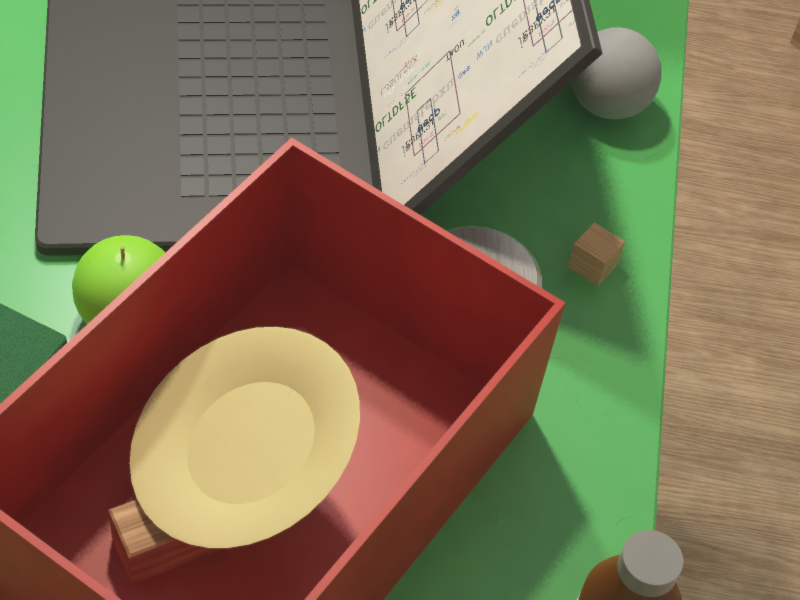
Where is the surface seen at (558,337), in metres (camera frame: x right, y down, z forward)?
(0.105, 0.025, 1.022)

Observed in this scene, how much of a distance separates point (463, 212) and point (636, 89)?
0.509 ft

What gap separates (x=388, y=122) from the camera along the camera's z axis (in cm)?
108.0

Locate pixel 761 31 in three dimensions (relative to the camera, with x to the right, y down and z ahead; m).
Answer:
(0.576, -0.428, 2.453)

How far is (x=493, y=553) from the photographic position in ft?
3.022

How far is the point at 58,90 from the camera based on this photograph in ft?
3.607

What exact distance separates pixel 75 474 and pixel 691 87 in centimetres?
163.3

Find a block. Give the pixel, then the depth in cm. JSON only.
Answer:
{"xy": [596, 254], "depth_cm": 103.5}

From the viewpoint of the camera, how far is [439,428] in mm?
967

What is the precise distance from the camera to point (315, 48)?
3.762 feet

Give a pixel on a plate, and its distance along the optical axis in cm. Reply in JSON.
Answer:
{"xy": [244, 437], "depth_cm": 88.6}

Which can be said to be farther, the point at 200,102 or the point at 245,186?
the point at 200,102

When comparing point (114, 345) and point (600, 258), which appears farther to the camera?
point (600, 258)

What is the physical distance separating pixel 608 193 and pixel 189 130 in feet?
0.990

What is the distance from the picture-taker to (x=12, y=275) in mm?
1013

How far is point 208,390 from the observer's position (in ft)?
2.978

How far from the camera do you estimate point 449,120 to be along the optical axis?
1018 mm

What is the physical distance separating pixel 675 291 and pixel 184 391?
1.314 m

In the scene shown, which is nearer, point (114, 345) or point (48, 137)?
point (114, 345)
